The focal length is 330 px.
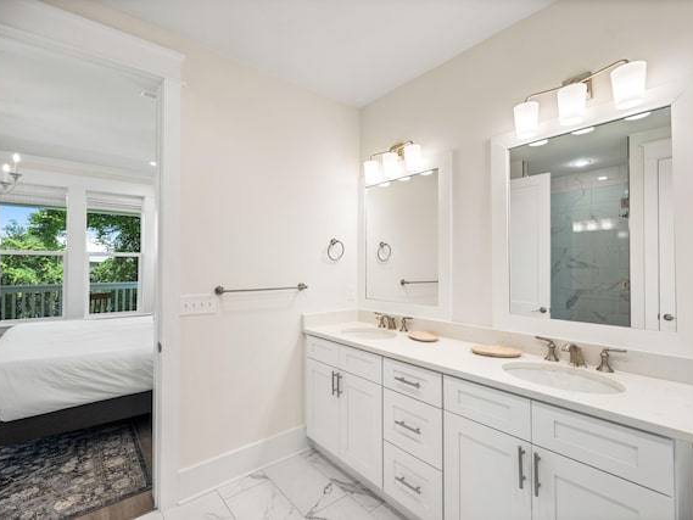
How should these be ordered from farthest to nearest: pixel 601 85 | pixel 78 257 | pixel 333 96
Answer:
pixel 78 257 > pixel 333 96 > pixel 601 85

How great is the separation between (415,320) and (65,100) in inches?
129

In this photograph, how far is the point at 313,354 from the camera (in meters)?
2.33

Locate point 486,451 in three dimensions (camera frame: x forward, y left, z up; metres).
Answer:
(1.37, -0.57, -0.78)

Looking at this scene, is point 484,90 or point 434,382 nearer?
point 434,382

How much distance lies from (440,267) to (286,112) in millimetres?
1523

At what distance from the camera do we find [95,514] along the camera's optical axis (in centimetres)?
174

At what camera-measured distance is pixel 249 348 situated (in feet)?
7.08

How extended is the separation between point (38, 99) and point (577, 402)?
3984mm

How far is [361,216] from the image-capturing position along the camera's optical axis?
2747 millimetres

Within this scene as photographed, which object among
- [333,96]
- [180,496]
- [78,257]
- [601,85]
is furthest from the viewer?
[78,257]

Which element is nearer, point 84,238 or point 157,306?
point 157,306

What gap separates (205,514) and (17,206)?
4487 millimetres

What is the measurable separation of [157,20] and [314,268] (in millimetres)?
1730

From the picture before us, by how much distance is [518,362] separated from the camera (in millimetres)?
1628

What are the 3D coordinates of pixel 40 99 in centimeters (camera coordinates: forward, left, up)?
(260, 246, 130)

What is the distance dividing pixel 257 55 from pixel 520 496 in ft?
8.58

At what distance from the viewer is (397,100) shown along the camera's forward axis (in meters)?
2.49

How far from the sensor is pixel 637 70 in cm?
139

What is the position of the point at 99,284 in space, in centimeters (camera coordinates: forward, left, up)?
(448, 341, -34)

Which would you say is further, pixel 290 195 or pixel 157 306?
pixel 290 195

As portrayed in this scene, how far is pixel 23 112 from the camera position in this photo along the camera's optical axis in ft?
9.33

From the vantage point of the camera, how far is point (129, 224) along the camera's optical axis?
188 inches
